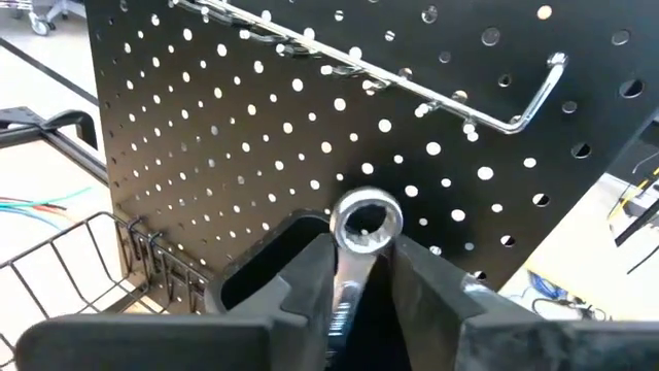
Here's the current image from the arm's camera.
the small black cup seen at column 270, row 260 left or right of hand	left
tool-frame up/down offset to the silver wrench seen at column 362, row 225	0.4 cm up
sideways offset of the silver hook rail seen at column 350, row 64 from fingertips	0.2 cm to the left
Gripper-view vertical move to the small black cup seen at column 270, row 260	down
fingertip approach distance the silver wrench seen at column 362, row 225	0.6 cm
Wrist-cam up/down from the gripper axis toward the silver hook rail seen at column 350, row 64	up
